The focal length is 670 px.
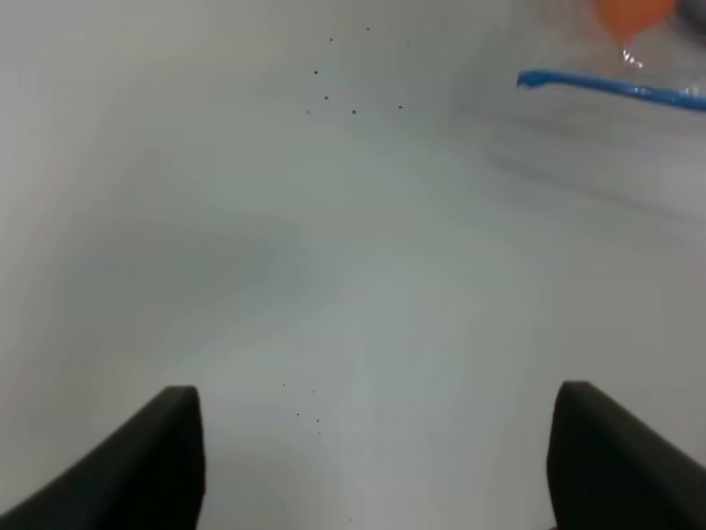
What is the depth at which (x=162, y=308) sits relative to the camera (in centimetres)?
41.6

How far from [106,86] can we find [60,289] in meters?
0.145

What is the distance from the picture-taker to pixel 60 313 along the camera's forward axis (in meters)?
0.415

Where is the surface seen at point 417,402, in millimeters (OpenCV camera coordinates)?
(35, 79, 398)

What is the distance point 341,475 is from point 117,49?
32.6 cm

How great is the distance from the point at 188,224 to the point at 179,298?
4.9cm

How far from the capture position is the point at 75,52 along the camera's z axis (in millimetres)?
471

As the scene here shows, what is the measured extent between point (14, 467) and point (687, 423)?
38.8 cm

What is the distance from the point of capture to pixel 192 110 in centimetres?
45.6

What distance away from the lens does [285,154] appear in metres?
0.447

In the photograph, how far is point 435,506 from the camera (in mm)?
376

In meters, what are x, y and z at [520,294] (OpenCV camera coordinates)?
(0.101, 0.016, 0.419)

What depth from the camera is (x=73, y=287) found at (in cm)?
42.0

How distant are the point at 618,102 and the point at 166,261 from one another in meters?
0.320

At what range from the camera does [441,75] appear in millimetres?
464

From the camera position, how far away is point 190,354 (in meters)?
0.407

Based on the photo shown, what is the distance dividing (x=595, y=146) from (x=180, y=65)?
288mm

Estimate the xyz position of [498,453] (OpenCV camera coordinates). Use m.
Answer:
(0.080, 0.106, 0.388)
